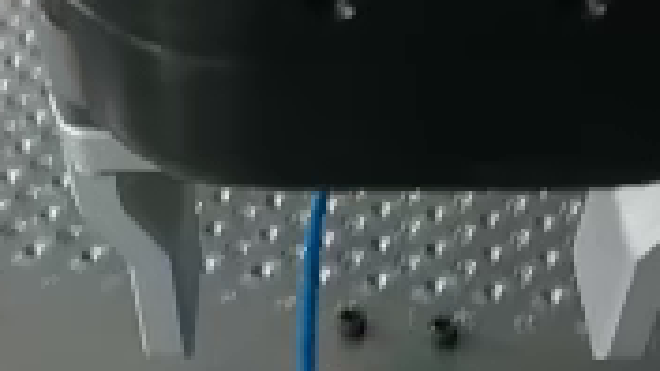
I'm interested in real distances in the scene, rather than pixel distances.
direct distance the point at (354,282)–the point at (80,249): 96mm
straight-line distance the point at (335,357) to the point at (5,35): 238mm
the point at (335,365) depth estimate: 357mm
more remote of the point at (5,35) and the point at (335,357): the point at (5,35)
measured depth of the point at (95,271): 387mm
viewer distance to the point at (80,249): 396mm
